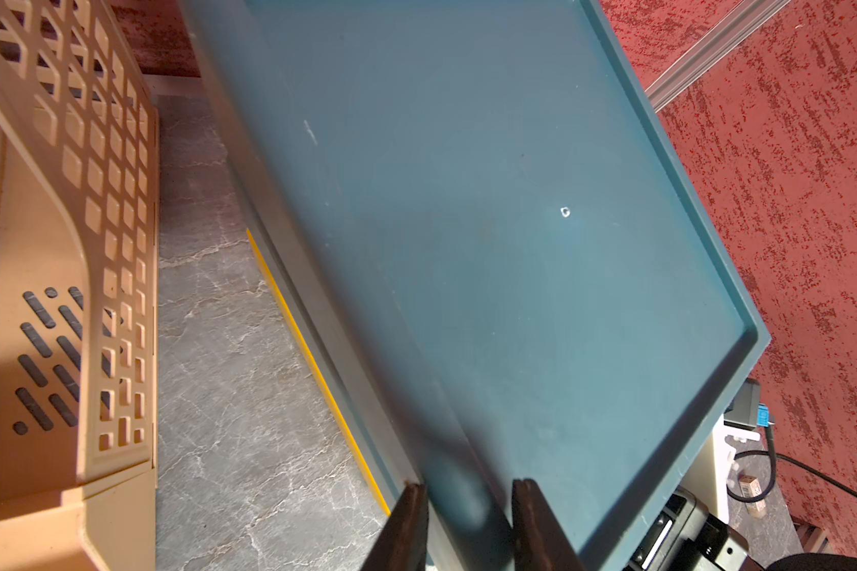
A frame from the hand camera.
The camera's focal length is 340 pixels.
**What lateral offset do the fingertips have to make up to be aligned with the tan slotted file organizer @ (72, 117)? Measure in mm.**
left by 193 mm

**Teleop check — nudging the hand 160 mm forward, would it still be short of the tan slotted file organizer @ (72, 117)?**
no

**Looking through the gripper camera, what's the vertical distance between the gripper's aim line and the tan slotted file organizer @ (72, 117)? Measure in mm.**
up by 88 mm

